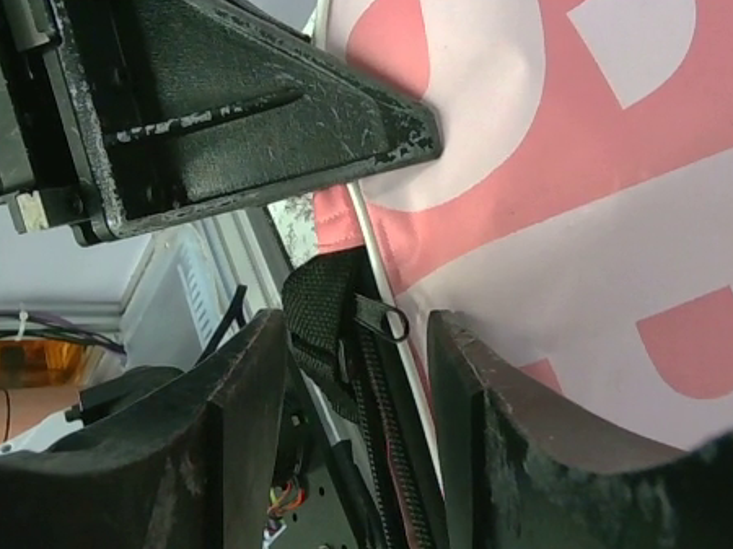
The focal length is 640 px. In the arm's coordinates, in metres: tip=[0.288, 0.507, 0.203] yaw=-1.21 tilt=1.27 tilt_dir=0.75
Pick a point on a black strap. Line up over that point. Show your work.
Black strap: at (321, 310)
Where the gripper would land: (387, 328)
Offset right in the image ≈ -0.020 m
Offset up in the image ≈ 0.006 m
Image right, in the arm's axes = (cos(yaw), sin(yaw)) = (cos(-1.21), sin(-1.21)) = (0.353, -0.936)
Image up, in the arm's axes = (-sin(yaw), cos(yaw)) = (0.936, 0.353)
Move = offset right * image right + offset up * image up = -0.020 * (0.353, -0.936) + 0.006 * (0.936, 0.353) = (-0.001, 0.021) m
Goal = tip + move = (0.288, 0.507) + (-0.001, 0.021) = (0.287, 0.528) m
Length of the move = sqrt((-0.001)^2 + 0.021^2) = 0.021 m
Lined up to begin with (within 0.02 m)? 0.021 >= 0.02, so no
